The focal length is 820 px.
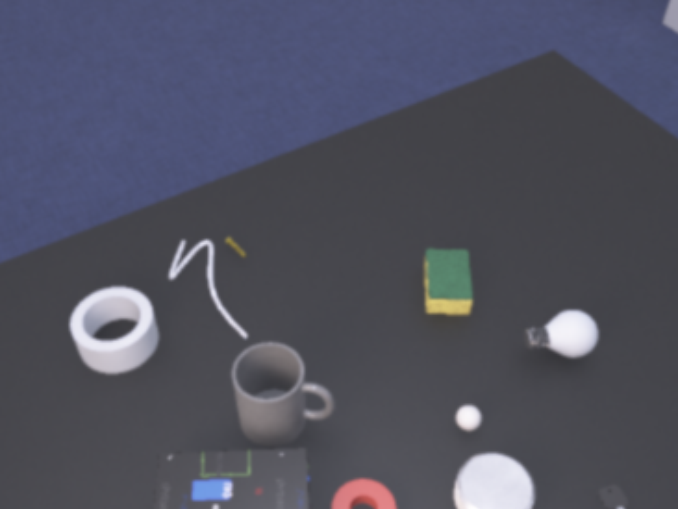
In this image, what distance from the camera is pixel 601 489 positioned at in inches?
36.96

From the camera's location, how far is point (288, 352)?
0.96 m

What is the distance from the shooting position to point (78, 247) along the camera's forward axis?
1.21 m

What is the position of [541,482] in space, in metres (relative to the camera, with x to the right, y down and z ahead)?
(0.234, 0.264, 0.948)

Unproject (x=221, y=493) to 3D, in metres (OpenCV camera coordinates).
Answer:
(-0.126, 0.256, 0.868)

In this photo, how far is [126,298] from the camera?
3.536 feet

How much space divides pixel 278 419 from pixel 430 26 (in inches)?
85.91

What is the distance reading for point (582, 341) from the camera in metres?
1.03

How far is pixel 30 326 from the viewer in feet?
3.62

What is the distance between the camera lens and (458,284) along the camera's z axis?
111.0 centimetres

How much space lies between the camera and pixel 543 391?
1.03 meters

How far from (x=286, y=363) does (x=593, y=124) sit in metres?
0.74

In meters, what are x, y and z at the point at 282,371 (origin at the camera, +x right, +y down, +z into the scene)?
(-0.069, 0.143, 0.995)

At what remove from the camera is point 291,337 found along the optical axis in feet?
3.58
